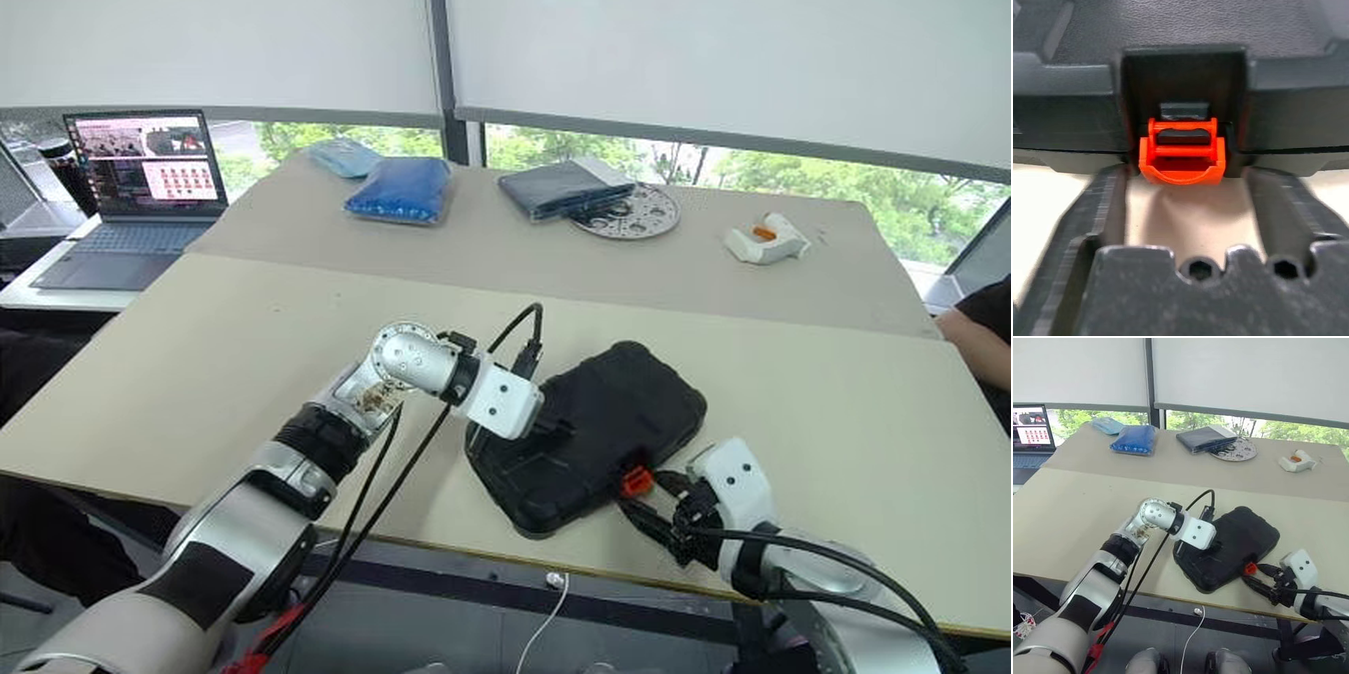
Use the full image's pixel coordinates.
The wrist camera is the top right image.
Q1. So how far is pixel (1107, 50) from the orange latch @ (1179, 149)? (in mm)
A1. 36 mm

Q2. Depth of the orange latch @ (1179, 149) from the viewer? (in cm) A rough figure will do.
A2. 9 cm

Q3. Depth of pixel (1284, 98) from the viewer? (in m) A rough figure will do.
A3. 0.07 m

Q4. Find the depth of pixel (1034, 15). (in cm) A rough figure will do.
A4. 8 cm

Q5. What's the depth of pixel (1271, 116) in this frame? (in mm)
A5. 78 mm

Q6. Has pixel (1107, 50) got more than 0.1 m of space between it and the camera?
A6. No

